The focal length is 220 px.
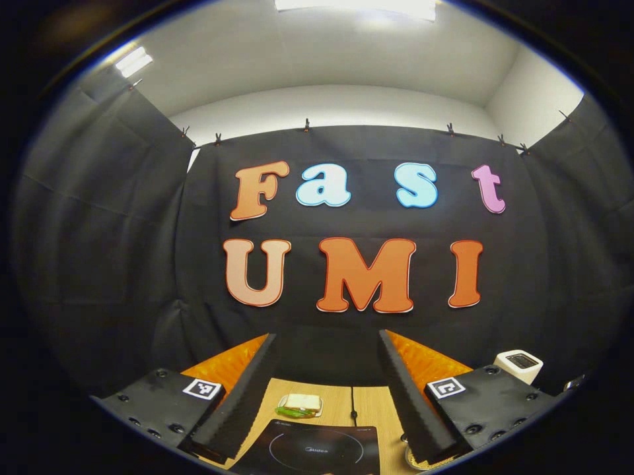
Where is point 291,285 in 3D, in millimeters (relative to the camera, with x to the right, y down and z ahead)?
(-98, 212, 788)

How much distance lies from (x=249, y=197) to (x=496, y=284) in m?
1.173

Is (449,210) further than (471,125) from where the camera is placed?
No

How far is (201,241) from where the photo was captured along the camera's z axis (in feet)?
3.050

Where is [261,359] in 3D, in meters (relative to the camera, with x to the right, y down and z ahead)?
(-0.034, 0.082, 0.103)

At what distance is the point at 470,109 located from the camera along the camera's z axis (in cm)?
157.8

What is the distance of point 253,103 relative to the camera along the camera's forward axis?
1943mm

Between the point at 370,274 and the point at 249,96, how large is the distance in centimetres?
268.1

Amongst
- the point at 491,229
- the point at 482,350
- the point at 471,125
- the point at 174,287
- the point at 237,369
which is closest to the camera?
the point at 237,369

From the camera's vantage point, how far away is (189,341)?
0.750m

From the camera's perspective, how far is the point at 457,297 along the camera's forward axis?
63.3 centimetres

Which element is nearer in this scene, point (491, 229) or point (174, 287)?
point (491, 229)

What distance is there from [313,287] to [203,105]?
10.428ft

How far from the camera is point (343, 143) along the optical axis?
3.150 feet

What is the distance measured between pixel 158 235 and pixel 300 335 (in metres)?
0.828

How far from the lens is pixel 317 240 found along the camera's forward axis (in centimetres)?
81.4

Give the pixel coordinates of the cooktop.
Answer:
(317,452)

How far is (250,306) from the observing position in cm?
80.3
